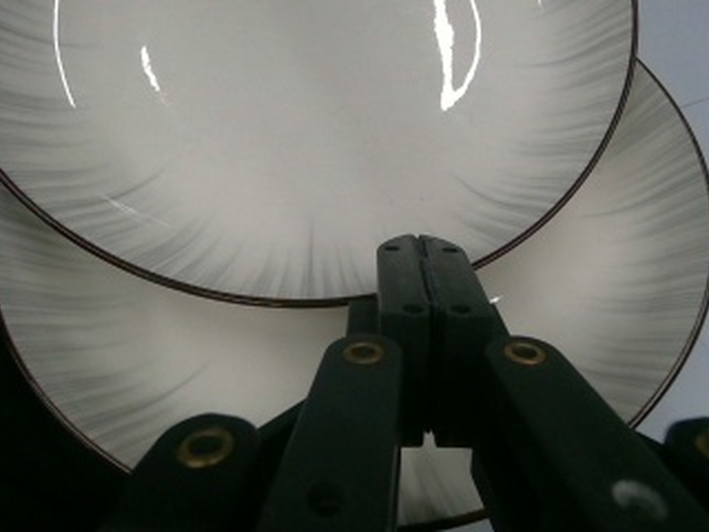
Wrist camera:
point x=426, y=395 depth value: 3 inches
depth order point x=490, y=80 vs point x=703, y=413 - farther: point x=490, y=80
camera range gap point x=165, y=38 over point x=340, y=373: 4 inches
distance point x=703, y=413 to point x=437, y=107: 5 inches
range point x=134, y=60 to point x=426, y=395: 6 inches
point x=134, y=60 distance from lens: 6 inches
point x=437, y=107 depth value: 6 inches
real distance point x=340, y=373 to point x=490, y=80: 5 inches
